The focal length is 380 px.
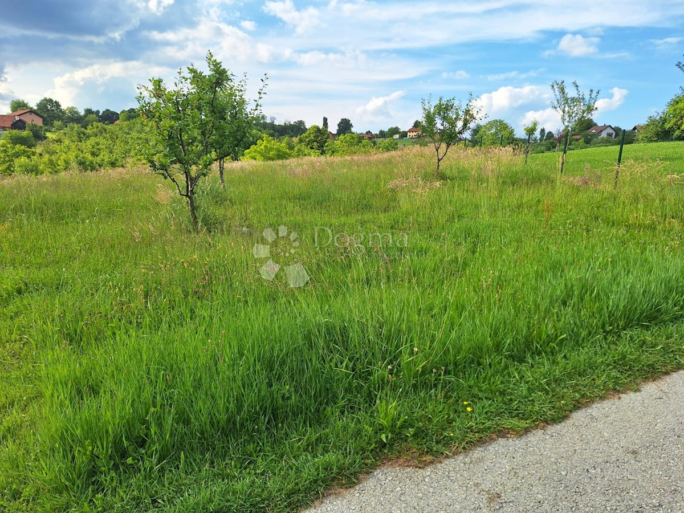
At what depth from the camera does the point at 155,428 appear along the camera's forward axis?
7.59ft

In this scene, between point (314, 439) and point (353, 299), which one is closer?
point (314, 439)

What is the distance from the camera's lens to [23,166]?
40219 millimetres

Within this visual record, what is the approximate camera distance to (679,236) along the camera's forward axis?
5887 mm

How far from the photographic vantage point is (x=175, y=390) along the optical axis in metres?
2.50

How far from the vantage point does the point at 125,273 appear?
4910mm

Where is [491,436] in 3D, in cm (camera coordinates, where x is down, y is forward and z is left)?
(114, 243, -95)

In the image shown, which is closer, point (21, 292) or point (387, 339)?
point (387, 339)

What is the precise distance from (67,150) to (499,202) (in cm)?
7069

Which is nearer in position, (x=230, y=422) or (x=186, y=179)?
(x=230, y=422)

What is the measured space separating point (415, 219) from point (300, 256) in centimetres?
302

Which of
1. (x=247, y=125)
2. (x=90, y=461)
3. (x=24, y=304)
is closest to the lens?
(x=90, y=461)

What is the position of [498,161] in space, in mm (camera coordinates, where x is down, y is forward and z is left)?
(-3133, 12617, -5166)

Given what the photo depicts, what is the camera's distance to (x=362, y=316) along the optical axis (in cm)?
330

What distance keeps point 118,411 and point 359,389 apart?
1.57m

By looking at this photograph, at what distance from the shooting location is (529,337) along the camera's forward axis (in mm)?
3322

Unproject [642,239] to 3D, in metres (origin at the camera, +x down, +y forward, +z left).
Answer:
(-0.25, 5.72, -4.50)

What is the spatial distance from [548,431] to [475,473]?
0.67 meters

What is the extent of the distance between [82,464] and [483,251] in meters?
4.96

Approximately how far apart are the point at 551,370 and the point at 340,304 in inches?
71.0

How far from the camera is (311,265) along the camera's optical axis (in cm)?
493

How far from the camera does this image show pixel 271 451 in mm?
2295

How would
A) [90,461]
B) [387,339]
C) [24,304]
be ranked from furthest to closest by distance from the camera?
[24,304], [387,339], [90,461]
